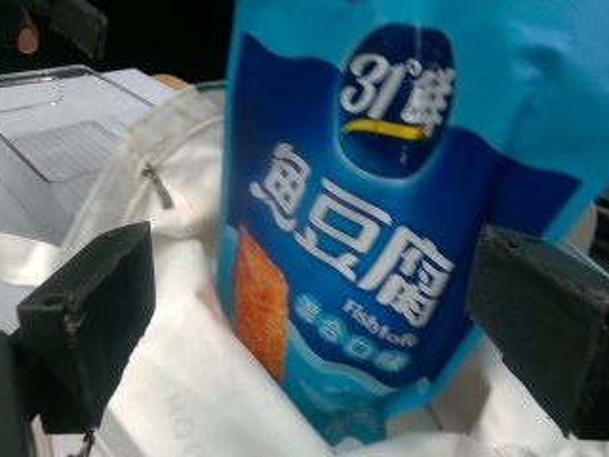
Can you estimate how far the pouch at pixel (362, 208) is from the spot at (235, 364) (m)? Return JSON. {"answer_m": 0.101}
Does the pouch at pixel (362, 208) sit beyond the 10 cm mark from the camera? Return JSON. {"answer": true}
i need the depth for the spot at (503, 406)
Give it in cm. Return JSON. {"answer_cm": 17.8}
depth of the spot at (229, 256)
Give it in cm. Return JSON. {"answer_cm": 27.4}
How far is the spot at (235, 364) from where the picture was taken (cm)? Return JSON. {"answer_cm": 20.7}
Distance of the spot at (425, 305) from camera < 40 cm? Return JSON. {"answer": true}
